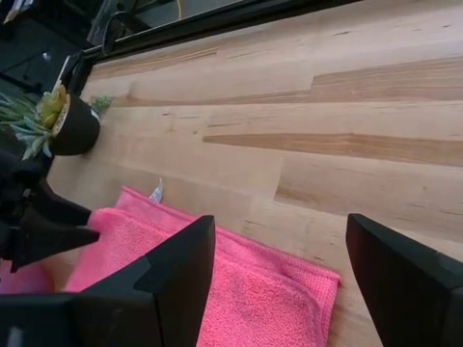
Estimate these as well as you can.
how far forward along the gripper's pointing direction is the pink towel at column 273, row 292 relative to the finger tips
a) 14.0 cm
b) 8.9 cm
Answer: b) 8.9 cm
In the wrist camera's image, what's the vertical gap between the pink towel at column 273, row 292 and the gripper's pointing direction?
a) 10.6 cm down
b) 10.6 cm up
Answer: a) 10.6 cm down
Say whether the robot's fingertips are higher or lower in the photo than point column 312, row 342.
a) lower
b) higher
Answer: b) higher
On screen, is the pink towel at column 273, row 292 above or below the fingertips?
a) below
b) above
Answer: a) below
